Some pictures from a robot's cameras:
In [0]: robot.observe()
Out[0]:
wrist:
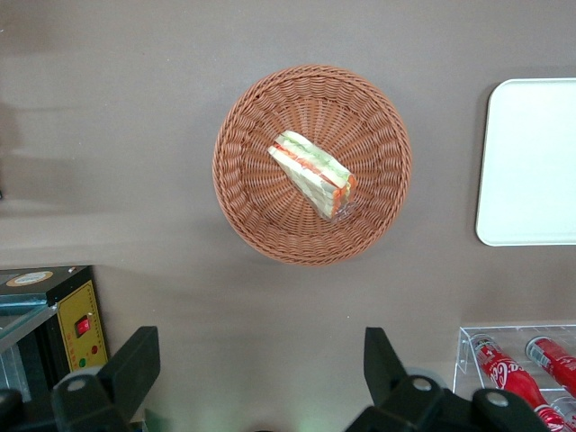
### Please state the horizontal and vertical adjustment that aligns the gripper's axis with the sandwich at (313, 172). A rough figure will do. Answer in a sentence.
Correction is 4 cm to the right and 7 cm up.

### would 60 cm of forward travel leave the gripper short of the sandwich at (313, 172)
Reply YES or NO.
NO

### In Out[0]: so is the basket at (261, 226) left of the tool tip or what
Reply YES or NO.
YES

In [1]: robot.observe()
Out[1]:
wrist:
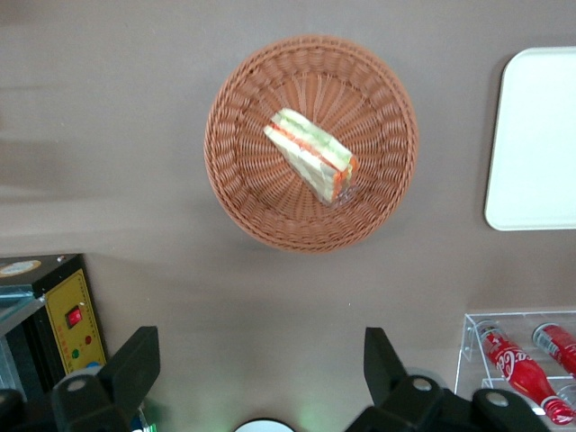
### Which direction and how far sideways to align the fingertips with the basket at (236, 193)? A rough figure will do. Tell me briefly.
Something like 7 cm to the left.

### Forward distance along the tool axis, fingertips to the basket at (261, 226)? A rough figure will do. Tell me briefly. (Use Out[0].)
40 cm from the fingertips.

